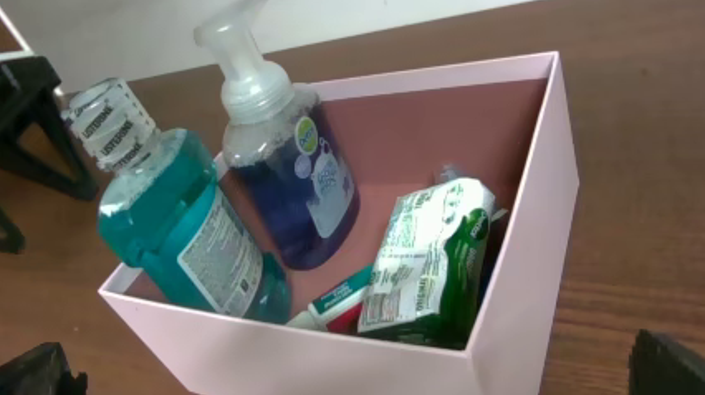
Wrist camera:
1. So how far away from us is the surface at (302, 344) in this picture, in mm? Answer in JSON.
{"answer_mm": 203}
2. Determine whether the surface at (310, 42) is positioned farther from the camera than the surface at (556, 212). Answer in JSON.
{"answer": true}
3. How far does the surface at (642, 90) lie from the point of view of this shot, in mm? Answer in JSON.
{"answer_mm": 391}
4. checking depth order, the surface at (15, 162) or the surface at (646, 80) nearer the camera? Answer in JSON.
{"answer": "surface at (15, 162)"}
5. Depth estimate for the surface at (285, 184), please. Report lengths in mm. Answer in JSON.
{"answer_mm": 324}
